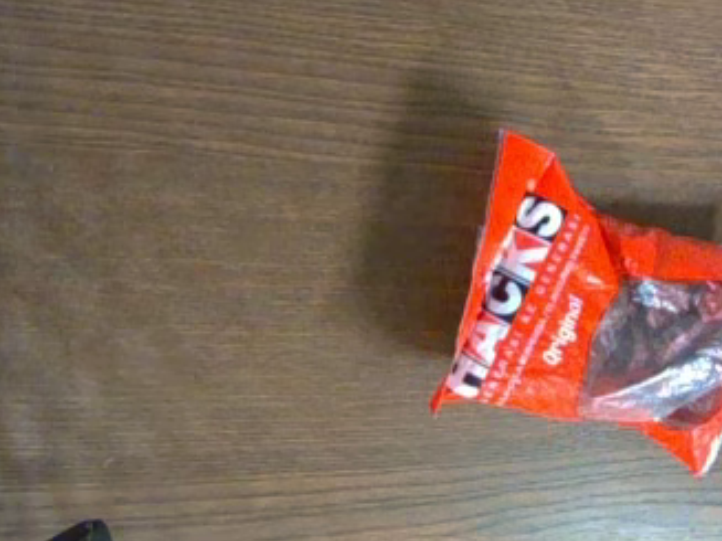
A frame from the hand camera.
Question: Find the real distance, not the image one, between pixel (100, 23) and pixel (3, 257).
Answer: around 4.1 in

Question: distance camera pixel (76, 308)
Answer: around 12.6 in

Question: What's the distance to pixel (312, 259) from the camera position?
Answer: around 12.6 in

Question: So how far is pixel (270, 56) from pixel (76, 308)?
Answer: around 5.2 in

